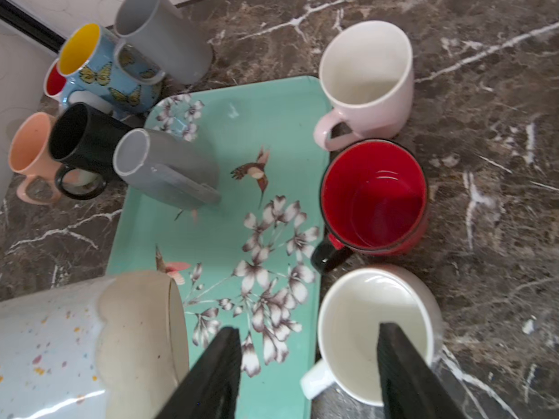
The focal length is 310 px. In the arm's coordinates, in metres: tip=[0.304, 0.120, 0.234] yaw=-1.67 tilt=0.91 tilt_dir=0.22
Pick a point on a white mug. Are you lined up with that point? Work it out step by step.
White mug: pixel (380, 293)
Going straight down, the gripper lands at: (397, 314)
Offset right in the picture ≈ -0.002 m
Offset up in the picture ≈ 0.016 m
Picture right, in the arm's axes = (cos(yaw), sin(yaw)) = (cos(-1.67), sin(-1.67)) = (-0.099, -0.995)
Picture up, in the arm's axes = (-sin(yaw), cos(yaw)) = (0.995, -0.099)
Move = offset right × picture right + offset up × picture up = -0.002 × (-0.099, -0.995) + 0.016 × (0.995, -0.099) = (0.016, 0.000) m
Goal = tip + move = (0.304, 0.120) + (0.016, 0.000) = (0.320, 0.120) m
Distance to move = √(0.016² + 0.000²) = 0.016 m
Lined up (within 0.02 m)? 0.016 < 0.02, so yes
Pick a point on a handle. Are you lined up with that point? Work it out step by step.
Handle: pixel (332, 119)
Going straight down, the gripper lands at: (397, 314)
Offset right in the picture ≈ -0.032 m
Offset up in the picture ≈ 0.152 m
Picture right, in the arm's axes = (cos(yaw), sin(yaw)) = (cos(-1.67), sin(-1.67)) = (-0.099, -0.995)
Picture up, in the arm's axes = (-sin(yaw), cos(yaw)) = (0.995, -0.099)
Move = offset right × picture right + offset up × picture up = -0.032 × (-0.099, -0.995) + 0.152 × (0.995, -0.099) = (0.154, 0.017) m
Goal = tip + move = (0.304, 0.120) + (0.154, 0.017) = (0.458, 0.137) m
Distance to move = √(0.154² + 0.017²) = 0.155 m
Lined up (within 0.02 m)? 0.155 ≥ 0.02, so no
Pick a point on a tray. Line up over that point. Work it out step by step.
Tray: pixel (250, 125)
Going straight down, the gripper lands at: (397, 314)
Offset right in the picture ≈ -0.173 m
Offset up in the picture ≈ 0.217 m
Picture right, in the arm's axes = (cos(yaw), sin(yaw)) = (cos(-1.67), sin(-1.67)) = (-0.099, -0.995)
Picture up, in the arm's axes = (-sin(yaw), cos(yaw)) = (0.995, -0.099)
Move = offset right × picture right + offset up × picture up = -0.173 × (-0.099, -0.995) + 0.217 × (0.995, -0.099) = (0.233, 0.151) m
Goal = tip + move = (0.304, 0.120) + (0.233, 0.151) = (0.537, 0.271) m
Distance to move = √(0.233² + 0.151²) = 0.278 m
Already lined up (within 0.02 m)? 0.278 ≥ 0.02, so no
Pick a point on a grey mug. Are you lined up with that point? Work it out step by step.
Grey mug: pixel (150, 27)
Going straight down, the gripper lands at: (397, 314)
Offset right in the picture ≈ -0.266 m
Offset up in the picture ≈ 0.314 m
Picture right, in the arm's axes = (cos(yaw), sin(yaw)) = (cos(-1.67), sin(-1.67)) = (-0.099, -0.995)
Picture up, in the arm's axes = (-sin(yaw), cos(yaw)) = (0.995, -0.099)
Move = offset right × picture right + offset up × picture up = -0.266 × (-0.099, -0.995) + 0.314 × (0.995, -0.099) = (0.339, 0.234) m
Goal = tip + move = (0.304, 0.120) + (0.339, 0.234) = (0.643, 0.354) m
Distance to move = √(0.339² + 0.234²) = 0.412 m
Lined up (within 0.02 m)? 0.412 ≥ 0.02, so no
